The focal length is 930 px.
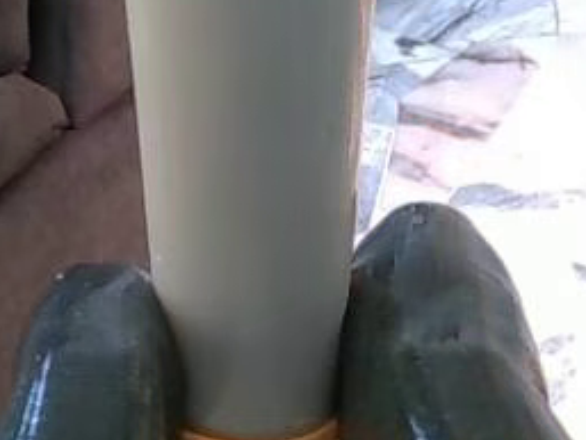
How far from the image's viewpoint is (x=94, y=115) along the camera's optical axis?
3.056 feet

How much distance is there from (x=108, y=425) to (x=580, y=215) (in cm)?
146.6

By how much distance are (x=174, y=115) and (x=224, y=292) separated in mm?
17

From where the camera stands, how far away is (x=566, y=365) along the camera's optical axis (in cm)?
119.8

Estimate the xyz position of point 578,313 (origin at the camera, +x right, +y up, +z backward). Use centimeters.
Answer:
(37.5, -12.5, -128.0)

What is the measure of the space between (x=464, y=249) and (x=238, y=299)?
0.095 feet

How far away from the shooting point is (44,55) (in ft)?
2.93

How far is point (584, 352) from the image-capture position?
3.985 feet

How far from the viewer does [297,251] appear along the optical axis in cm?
8.5

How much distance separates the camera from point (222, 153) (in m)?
0.08

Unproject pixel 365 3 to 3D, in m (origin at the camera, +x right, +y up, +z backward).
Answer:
(0.006, 0.019, -0.082)

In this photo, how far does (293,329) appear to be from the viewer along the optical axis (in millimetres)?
88

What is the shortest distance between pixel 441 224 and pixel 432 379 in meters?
0.03

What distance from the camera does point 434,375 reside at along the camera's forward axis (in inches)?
3.10

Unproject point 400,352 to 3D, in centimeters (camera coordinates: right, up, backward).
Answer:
(0.9, -1.2, -8.3)

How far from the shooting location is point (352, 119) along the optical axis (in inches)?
3.41
